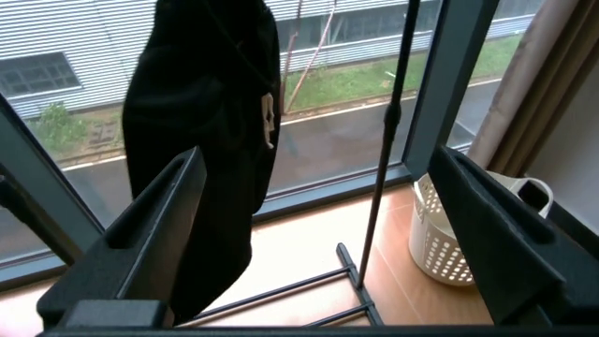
Operator: Tell me if the surface at x=451, y=137 is beyond 100 inches from the camera. True or false?
Robot: False
Operator: What's the range from the camera to the surface at x=355, y=16 in inches?
Robot: ~42.5 inches
Operator: Estimate depth: the surface at x=489, y=14. Measure in inches.
Robot: ~40.3 inches
Operator: Which would the camera see as farther away: the surface at x=91, y=201 or the surface at x=318, y=116?
Robot: The surface at x=318, y=116
Operator: Does the surface at x=504, y=138 appear deeper in the image than the surface at x=69, y=212? True or false?
Robot: True
Operator: Roughly how far is the surface at x=504, y=138 from the surface at x=451, y=137 in the actual scene in inches?
Robot: ~12.2 inches
Operator: distance from the surface at x=69, y=212 to the surface at x=91, y=201 in inches?
Robot: ~2.9 inches
